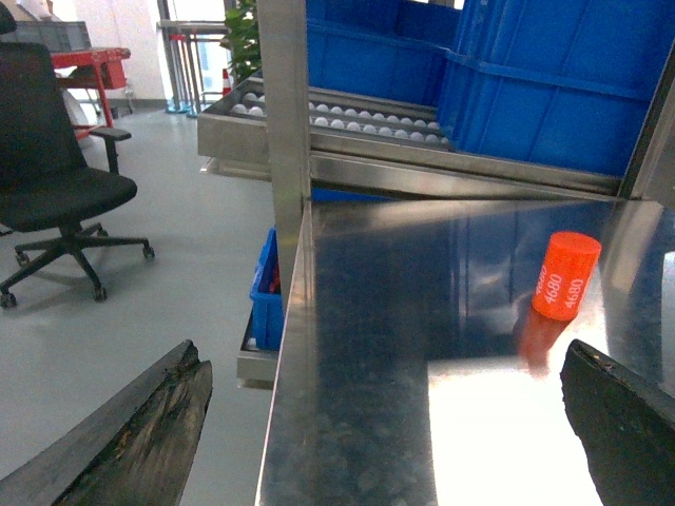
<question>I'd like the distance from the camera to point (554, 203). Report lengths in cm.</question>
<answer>72.8</answer>
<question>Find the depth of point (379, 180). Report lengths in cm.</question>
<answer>73.4</answer>
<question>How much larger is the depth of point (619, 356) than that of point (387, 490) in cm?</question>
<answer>11.3</answer>
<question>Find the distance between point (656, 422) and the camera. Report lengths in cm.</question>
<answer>7.1</answer>
